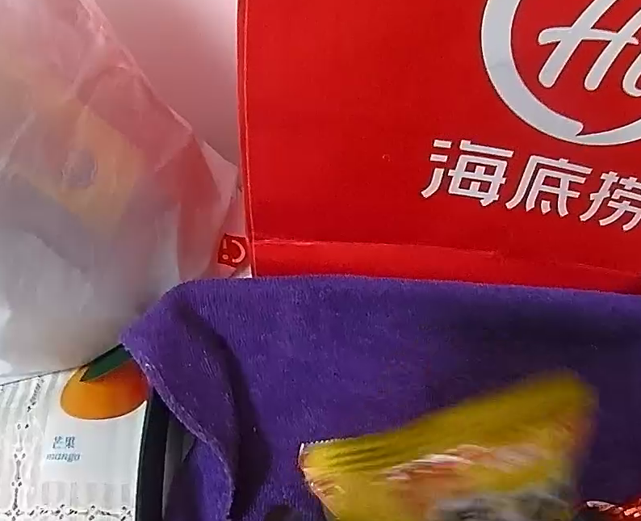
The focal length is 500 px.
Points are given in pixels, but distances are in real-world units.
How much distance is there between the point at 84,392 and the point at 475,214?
0.184 meters

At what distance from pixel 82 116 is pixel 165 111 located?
0.053 metres

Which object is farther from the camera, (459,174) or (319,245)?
(319,245)

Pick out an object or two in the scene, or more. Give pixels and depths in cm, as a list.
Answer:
- blurred yellow packet [469,514]: 9.9 cm
- purple towel [445,344]: 20.9 cm

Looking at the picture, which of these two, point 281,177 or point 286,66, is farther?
point 281,177

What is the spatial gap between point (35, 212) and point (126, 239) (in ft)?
0.149

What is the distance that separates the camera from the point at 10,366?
0.610 feet

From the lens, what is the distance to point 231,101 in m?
0.267

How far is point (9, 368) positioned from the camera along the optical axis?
18.8 cm

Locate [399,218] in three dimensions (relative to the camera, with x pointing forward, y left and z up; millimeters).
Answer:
(192, -30, 17)

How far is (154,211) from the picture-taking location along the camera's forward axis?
7.81 inches

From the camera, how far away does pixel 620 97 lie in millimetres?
143

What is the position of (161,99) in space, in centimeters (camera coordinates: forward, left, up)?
(20.6, 7.3, 7.4)

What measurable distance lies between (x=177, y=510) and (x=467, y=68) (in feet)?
0.564

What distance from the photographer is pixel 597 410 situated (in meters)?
0.199

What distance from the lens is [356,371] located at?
0.664 feet

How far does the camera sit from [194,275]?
0.739ft
